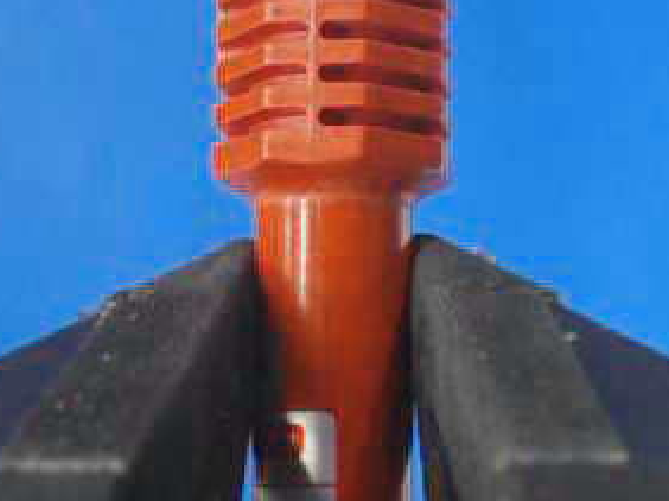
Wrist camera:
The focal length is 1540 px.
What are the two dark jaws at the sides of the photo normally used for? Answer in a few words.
Gripping and holding objects
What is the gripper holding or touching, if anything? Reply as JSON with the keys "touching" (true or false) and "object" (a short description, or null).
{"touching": true, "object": "orange plastic object with a ribbed top"}
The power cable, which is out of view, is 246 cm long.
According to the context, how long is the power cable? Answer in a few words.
246 cm
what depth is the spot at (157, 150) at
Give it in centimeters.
33.4 cm
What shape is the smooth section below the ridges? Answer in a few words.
Roughly cylindrical
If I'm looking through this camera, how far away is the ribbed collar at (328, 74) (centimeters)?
15.0 cm
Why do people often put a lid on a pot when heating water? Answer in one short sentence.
A lid keeps the heat in, so the water boils sooner.
